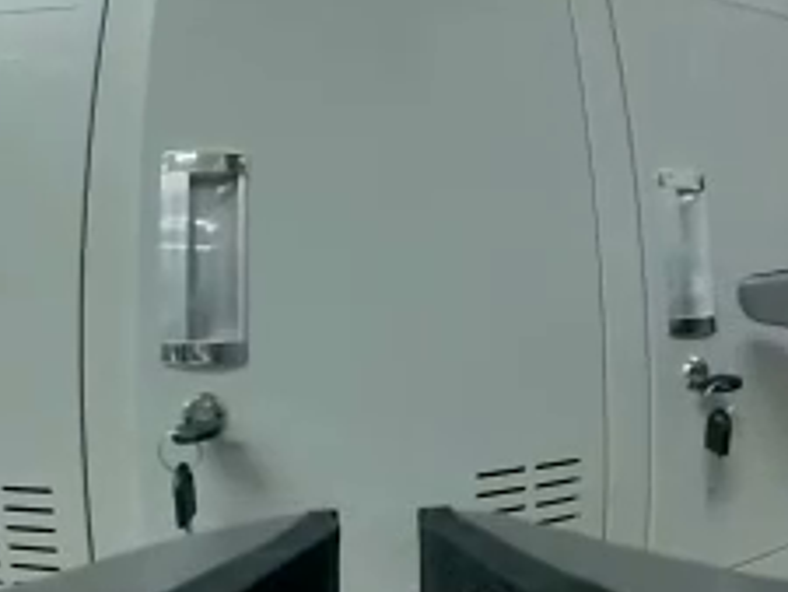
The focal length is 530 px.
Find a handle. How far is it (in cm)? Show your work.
Pixel: (204, 183)
Endpoints: (203, 152), (203, 366)
Size in the image = 366 - 152 = 214 px
Real size: about 11.1 cm
Depth = focal length * real size / size in the image = 530 * 11.1 / 214 = 27.5 cm
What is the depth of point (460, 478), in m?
0.273
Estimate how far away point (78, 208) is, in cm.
25.9
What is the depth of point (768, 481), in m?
0.311
